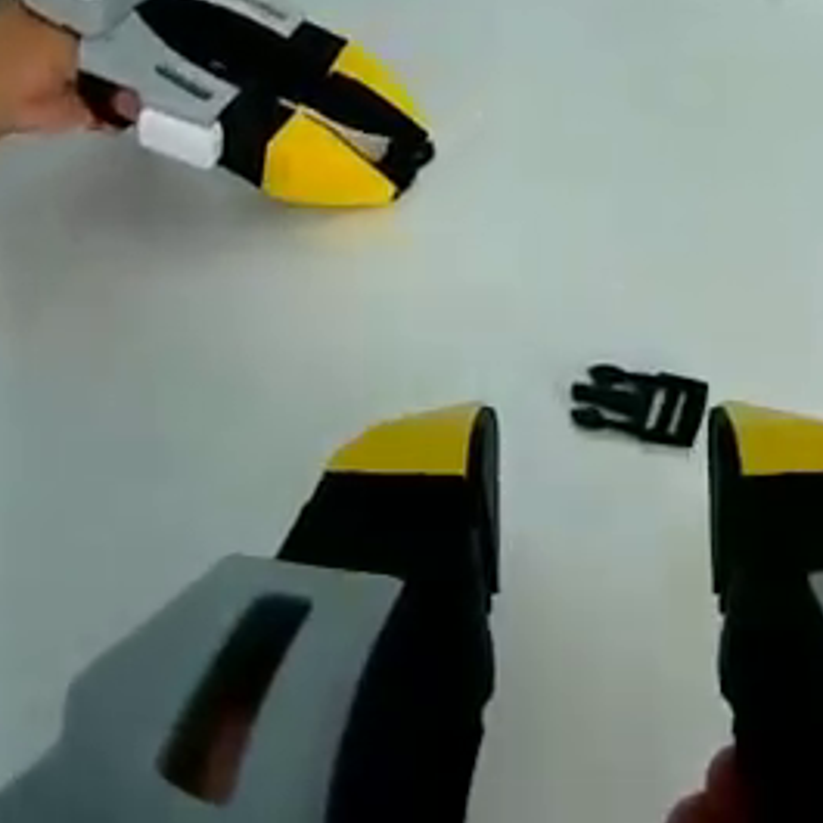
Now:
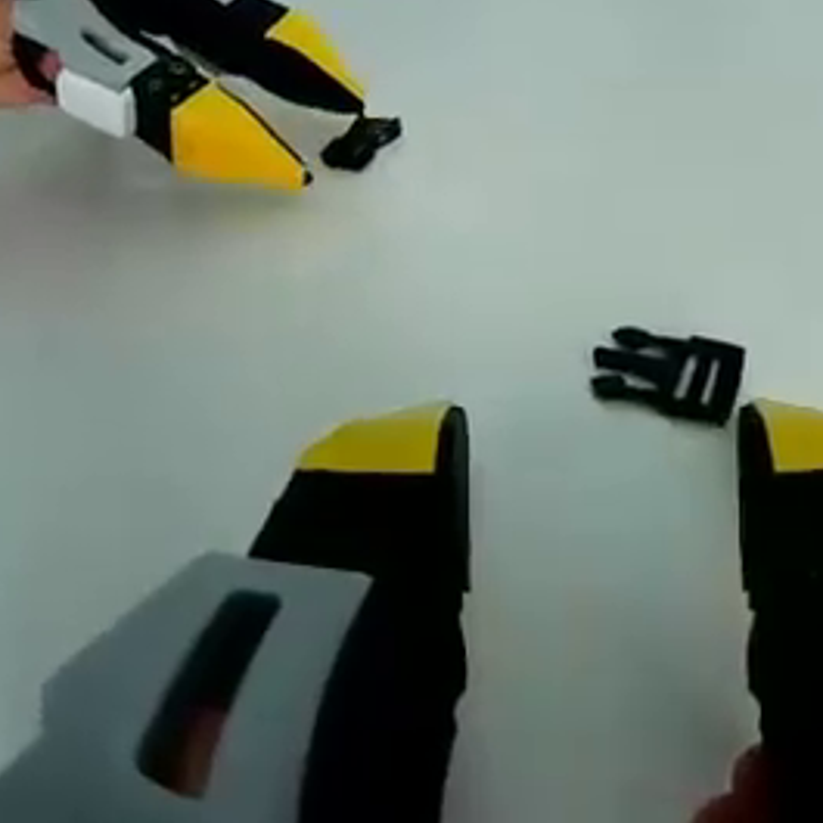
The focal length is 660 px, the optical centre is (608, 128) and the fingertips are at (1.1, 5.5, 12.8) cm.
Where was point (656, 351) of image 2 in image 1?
[628, 385]
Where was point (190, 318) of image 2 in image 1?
[212, 334]
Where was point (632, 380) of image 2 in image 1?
[607, 413]
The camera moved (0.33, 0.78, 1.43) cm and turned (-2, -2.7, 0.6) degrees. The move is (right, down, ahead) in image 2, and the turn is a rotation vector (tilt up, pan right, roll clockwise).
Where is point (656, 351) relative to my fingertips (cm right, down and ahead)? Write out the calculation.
In image 1: (628, 385)
Lens distortion: small
With the camera's turn undone = (628, 385) rotated by (2, 2.7, -0.6) degrees = (661, 359)
Parallax in y = 359 - 351 = 8 px, too small to triangulate
Estimated depth ~ 14.4 cm
Right of the camera ~ 1.1 cm
Down from the camera ~ 5.1 cm
From the fingertips = (right, down, depth) - fingertips = (1.1, 5.1, 14.4) - (1.1, 5.5, 12.8) = (0.0, -0.4, 1.6) cm
Is that point where the fingertips would close? no
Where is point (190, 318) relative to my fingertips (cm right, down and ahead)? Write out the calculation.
In image 1: (212, 334)
Lens distortion: too large to triangulate
Estimated depth ~ 16.1 cm
Right of the camera ~ -12.4 cm
Down from the camera ~ 5.6 cm
From the fingertips = (right, down, depth) - fingertips = (-12.4, 5.6, 16.1) - (1.1, 5.5, 12.8) = (-13.5, 0.1, 3.3) cm
Is that point where the fingertips would close? no
